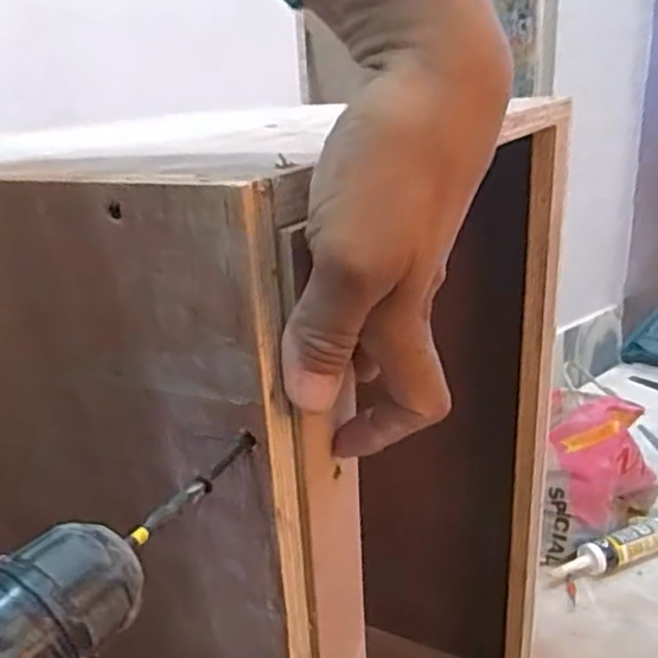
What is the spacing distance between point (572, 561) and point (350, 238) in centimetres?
97.4

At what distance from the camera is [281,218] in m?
0.263

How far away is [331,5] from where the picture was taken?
0.256 meters

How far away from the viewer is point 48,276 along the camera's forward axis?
0.299 m

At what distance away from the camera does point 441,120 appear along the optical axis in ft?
0.742

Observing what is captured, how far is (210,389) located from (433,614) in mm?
747

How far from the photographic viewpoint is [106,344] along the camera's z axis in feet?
0.969

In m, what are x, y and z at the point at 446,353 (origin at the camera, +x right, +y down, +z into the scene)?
(0.136, 0.030, 0.838)

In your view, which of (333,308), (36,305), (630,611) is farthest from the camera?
(630,611)

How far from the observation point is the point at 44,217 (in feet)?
0.952

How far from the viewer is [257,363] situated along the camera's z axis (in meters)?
0.263

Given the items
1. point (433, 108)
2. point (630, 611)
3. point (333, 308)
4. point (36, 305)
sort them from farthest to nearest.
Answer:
point (630, 611) → point (36, 305) → point (333, 308) → point (433, 108)

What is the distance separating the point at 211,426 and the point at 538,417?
20.48 inches

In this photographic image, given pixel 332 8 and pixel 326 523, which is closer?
pixel 332 8

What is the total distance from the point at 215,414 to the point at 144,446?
0.137 ft

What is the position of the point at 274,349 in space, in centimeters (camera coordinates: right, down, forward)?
(-2.0, 0.8, 26.8)

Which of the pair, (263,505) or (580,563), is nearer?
(263,505)

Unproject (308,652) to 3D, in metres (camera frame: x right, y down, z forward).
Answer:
(-0.009, 0.148, 0.319)

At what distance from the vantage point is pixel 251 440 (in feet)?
0.905

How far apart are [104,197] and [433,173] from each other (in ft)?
0.407

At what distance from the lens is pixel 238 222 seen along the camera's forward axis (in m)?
0.246

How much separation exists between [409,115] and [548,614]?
946mm

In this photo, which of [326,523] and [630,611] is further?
[630,611]
